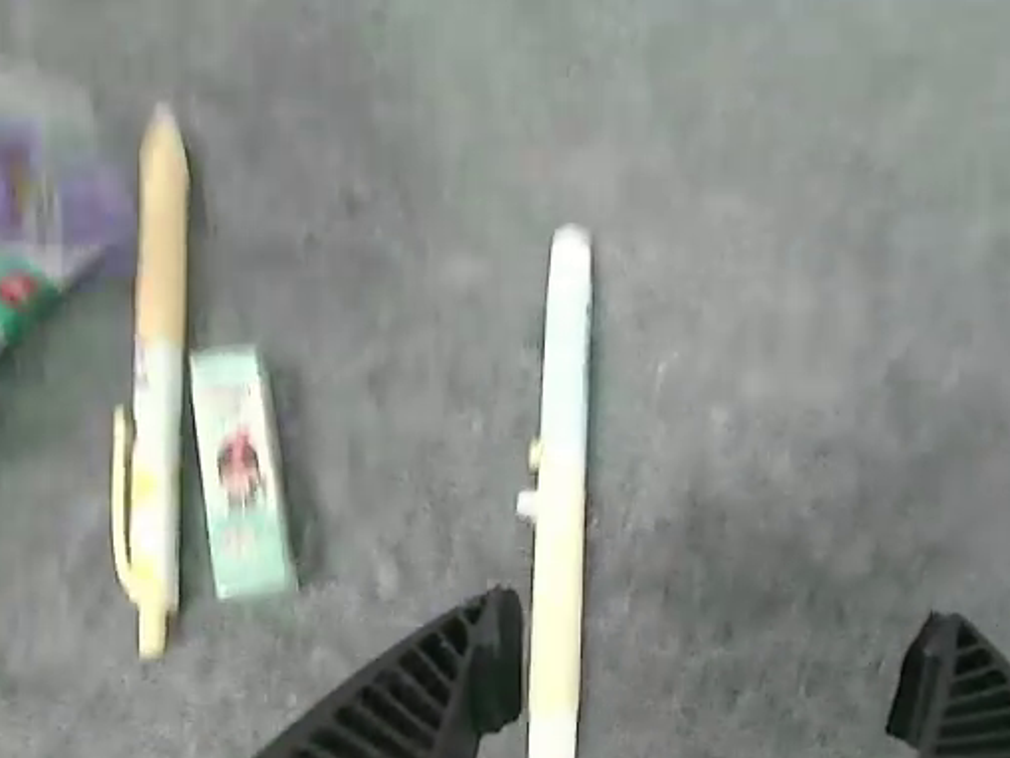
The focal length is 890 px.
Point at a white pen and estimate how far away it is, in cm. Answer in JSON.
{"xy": [557, 498], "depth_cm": 23.3}
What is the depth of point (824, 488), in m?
0.249
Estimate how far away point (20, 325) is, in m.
0.226
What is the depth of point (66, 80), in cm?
25.9
